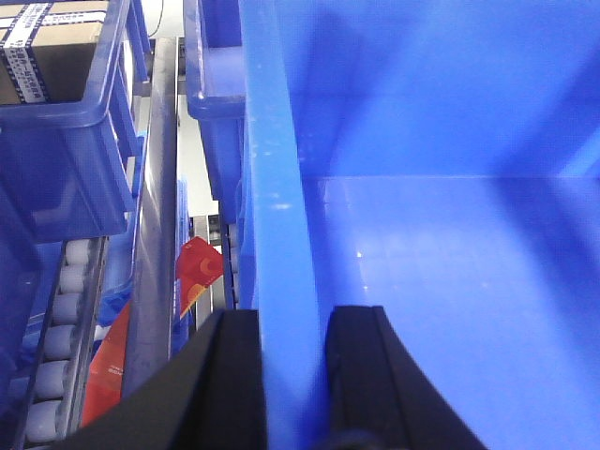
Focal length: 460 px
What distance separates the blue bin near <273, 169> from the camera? 15.5 centimeters
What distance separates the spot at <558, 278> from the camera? 32.7 centimeters
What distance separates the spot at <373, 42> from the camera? 25.8 centimeters
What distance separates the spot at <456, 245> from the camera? 33.5 centimeters
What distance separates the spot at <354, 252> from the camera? 32.3 centimeters
